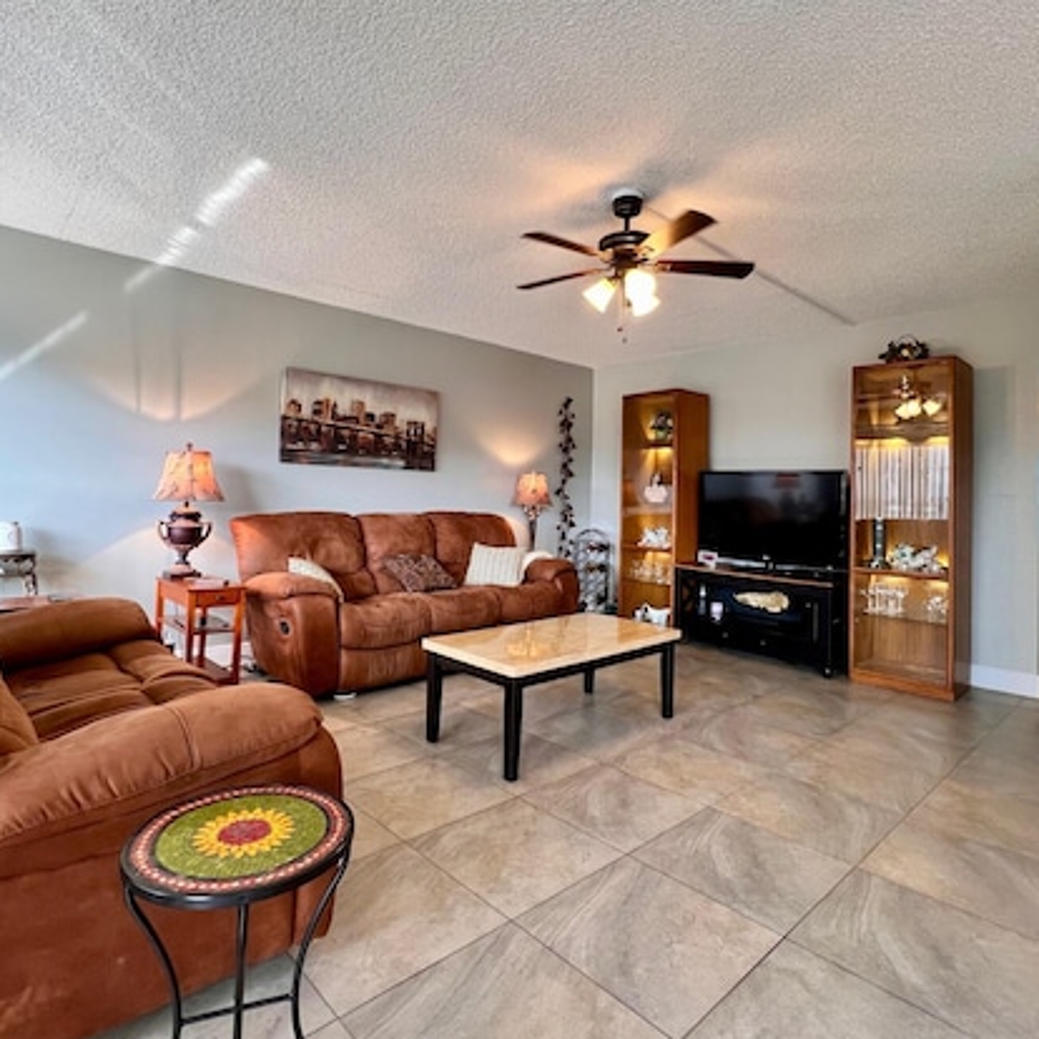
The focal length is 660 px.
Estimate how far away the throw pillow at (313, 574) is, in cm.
393.1
